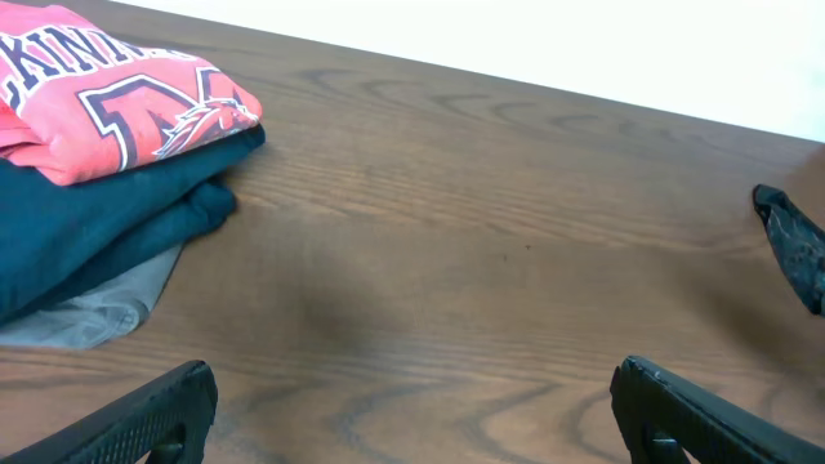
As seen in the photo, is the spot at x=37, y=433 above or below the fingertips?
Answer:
below
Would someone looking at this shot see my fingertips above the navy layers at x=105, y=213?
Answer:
no
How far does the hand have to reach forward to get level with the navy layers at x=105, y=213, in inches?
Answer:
around 7.5 in
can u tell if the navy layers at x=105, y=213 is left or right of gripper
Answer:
left
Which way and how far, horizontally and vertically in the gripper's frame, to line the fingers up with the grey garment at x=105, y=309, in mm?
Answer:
243 mm left, 125 mm down
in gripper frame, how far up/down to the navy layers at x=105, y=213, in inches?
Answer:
1.6 in down
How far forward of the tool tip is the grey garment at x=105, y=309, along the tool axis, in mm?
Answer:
around 193 mm
